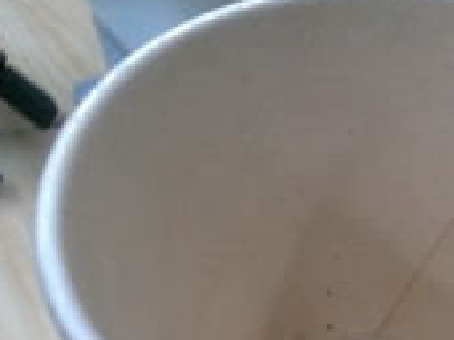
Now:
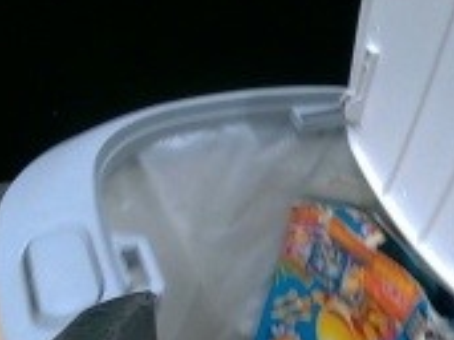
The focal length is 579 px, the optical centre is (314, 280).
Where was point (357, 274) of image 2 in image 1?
out of view
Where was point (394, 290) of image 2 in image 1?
out of view
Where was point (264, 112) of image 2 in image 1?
out of view
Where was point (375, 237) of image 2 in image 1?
out of view
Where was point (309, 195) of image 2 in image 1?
out of view
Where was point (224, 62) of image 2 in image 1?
out of view
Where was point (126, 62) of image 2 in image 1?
out of view
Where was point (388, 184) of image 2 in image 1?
out of view
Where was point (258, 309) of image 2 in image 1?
out of view
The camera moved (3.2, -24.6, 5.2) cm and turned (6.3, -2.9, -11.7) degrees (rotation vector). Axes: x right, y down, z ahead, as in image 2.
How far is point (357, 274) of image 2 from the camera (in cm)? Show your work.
In image 1: out of view, so can't triangulate
Estimated depth: about 30.8 cm
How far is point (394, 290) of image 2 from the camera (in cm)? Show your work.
In image 1: out of view, so can't triangulate
Estimated depth: about 29.1 cm
